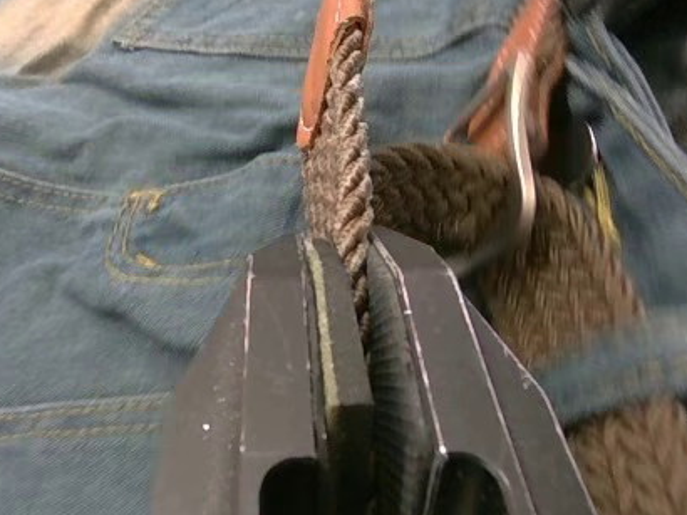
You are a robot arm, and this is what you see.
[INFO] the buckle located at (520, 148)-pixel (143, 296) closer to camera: The buckle located at (520, 148)
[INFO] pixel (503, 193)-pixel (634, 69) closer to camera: Pixel (503, 193)
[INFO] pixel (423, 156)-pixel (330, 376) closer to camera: Pixel (330, 376)
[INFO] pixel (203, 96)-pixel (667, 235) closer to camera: Pixel (667, 235)
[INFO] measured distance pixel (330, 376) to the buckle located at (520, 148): 8 cm
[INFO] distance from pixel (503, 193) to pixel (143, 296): 12 cm
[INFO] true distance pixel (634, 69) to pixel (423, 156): 7 cm
